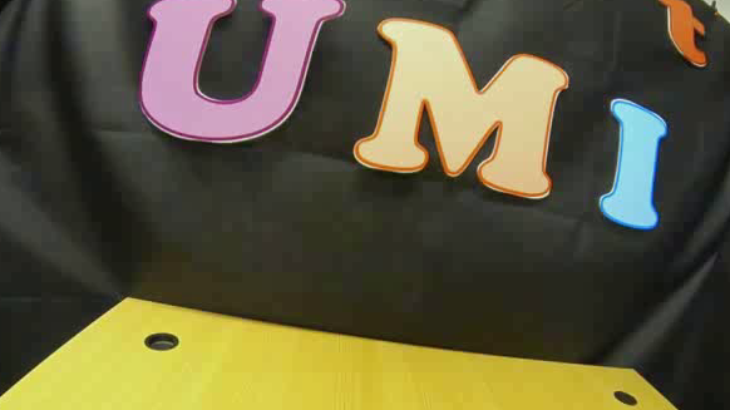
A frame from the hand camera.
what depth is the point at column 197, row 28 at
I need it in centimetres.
roughly 51.5cm
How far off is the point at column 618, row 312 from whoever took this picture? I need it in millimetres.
roughly 632mm
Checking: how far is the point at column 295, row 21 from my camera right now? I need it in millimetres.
roughly 524mm
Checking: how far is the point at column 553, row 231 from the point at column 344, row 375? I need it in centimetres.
roughly 41.6cm
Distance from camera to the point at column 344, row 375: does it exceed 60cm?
no
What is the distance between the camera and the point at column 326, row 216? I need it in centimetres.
roughly 58.2cm
